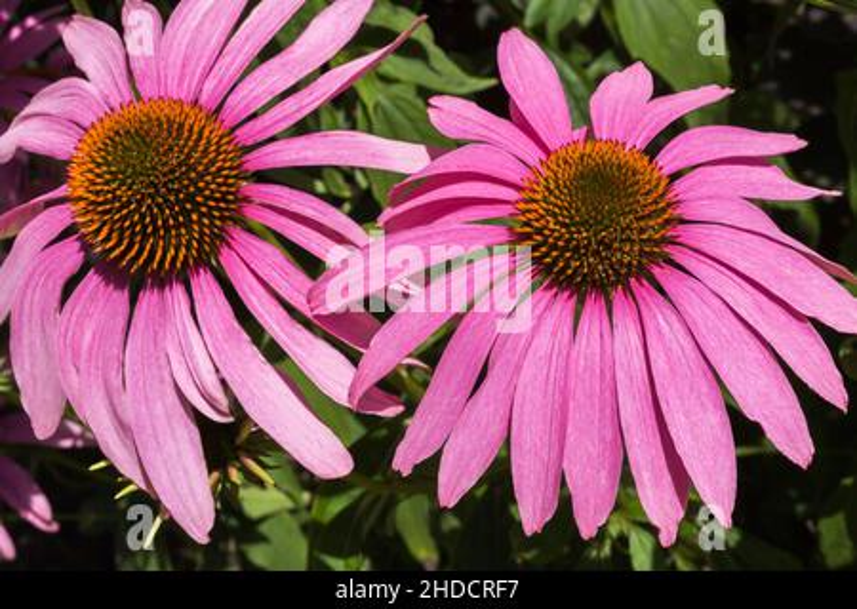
Query: Kindly provide the distance between the drooping pink petal at pixel x=646, y=427 and the flower center disc at pixel x=157, y=187.
(a) 10.2 centimeters (b) 16.1 centimeters
Result: a
Query: What's the depth of the drooping pink petal at pixel x=646, y=427 in this frame?
(a) 30.3 centimeters (b) 15.2 centimeters (c) 7.6 centimeters
Result: a
Query: Estimate depth: the flower center disc at pixel x=157, y=187.
(a) 16.1 centimeters (b) 32.8 centimeters
Result: b
Query: How far from the pink petal at pixel x=164, y=421 is pixel x=635, y=137?
(a) 15.0 centimeters (b) 10.2 centimeters
Result: b
Query: How distant is pixel x=625, y=126 from pixel x=313, y=210?
(a) 1.5 centimeters (b) 6.1 centimeters (c) 12.4 centimeters (d) 3.1 centimeters
Result: b
Query: How far off is the pink petal at pixel x=164, y=421 from whoever took this picture?
(a) 52.7 centimeters (b) 18.9 centimeters (c) 31.6 centimeters
Result: c
Query: Please tell me the depth of pixel x=313, y=210 as seen from the camera.
(a) 5.0 centimeters (b) 9.3 centimeters (c) 17.2 centimeters (d) 32.0 centimeters
Result: d
